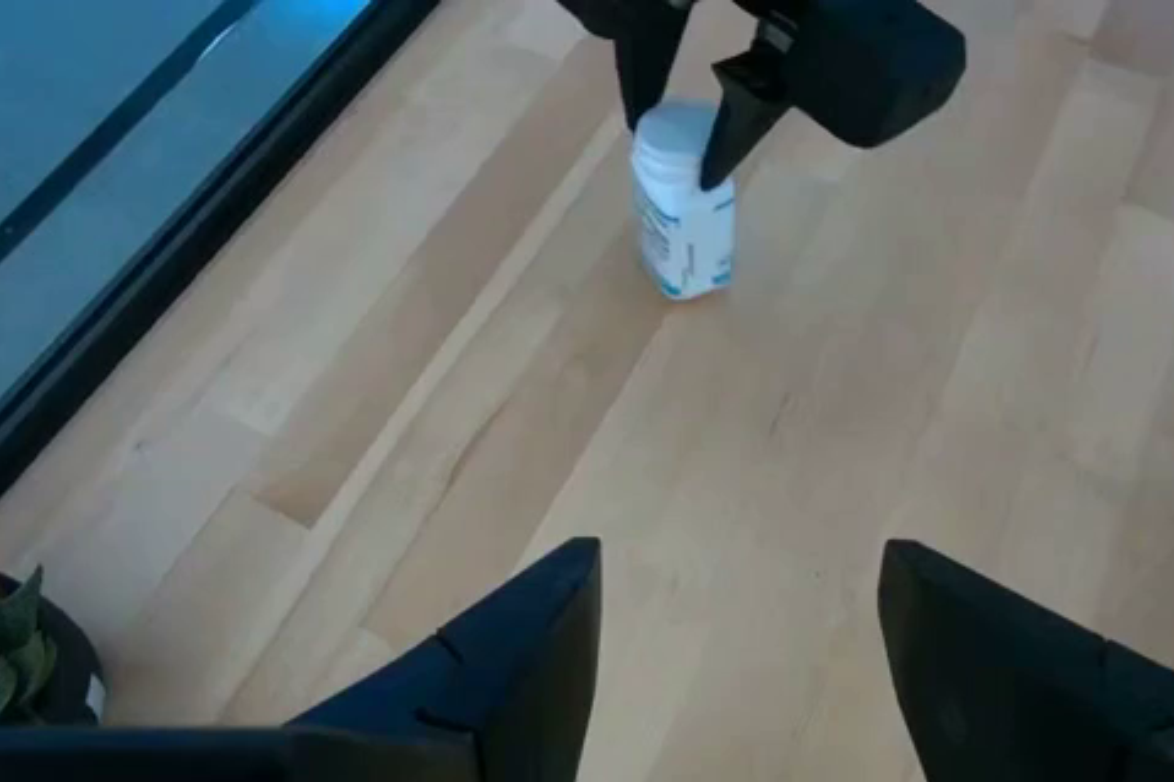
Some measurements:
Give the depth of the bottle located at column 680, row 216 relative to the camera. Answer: ~36.3 centimeters
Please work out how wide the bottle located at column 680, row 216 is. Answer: ~4.6 centimeters
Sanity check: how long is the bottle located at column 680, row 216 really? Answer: ~9.7 centimeters
